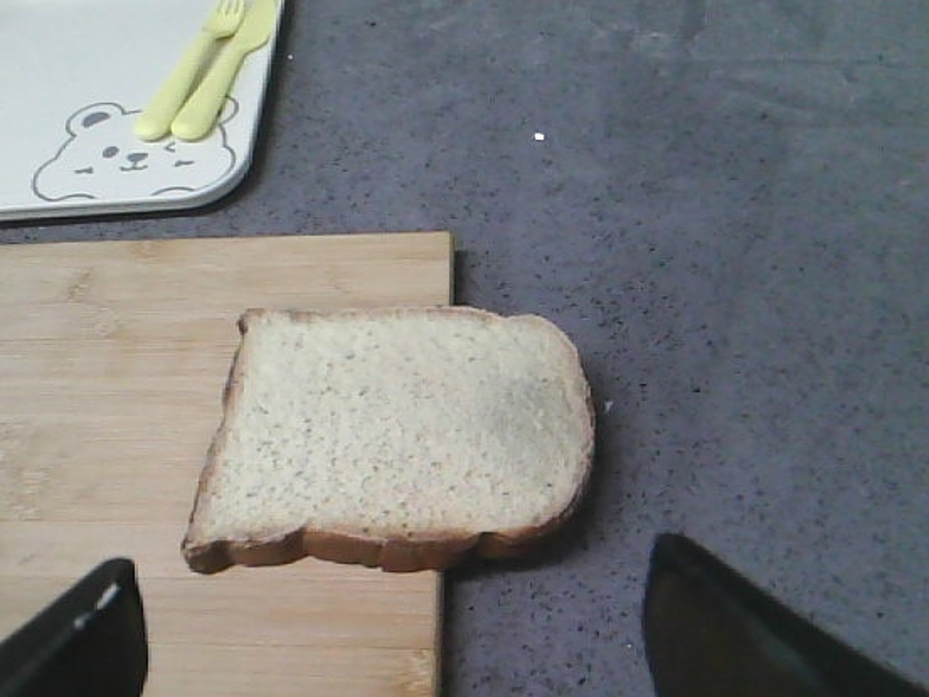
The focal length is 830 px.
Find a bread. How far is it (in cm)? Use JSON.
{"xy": [392, 436], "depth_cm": 29.8}
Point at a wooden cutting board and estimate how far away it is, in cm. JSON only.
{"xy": [37, 384], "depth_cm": 35.6}
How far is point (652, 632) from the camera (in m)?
0.112
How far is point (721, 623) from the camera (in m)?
0.091
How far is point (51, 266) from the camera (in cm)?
40.2
